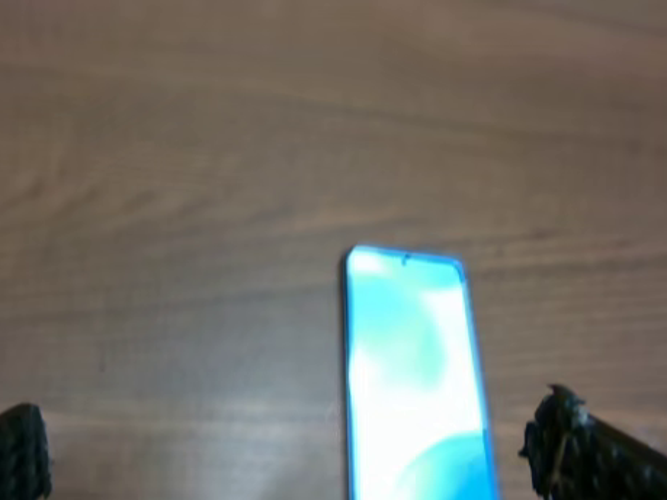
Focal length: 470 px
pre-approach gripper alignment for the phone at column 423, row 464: 7.2 centimeters right, then 11.8 centimeters down
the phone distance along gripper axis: 9.3 centimeters
